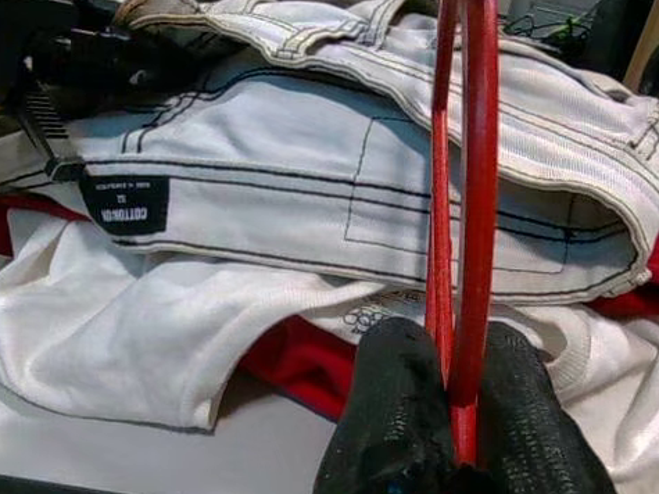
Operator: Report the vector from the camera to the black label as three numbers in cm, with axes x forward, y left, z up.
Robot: (21.7, 10.8, 4.0)
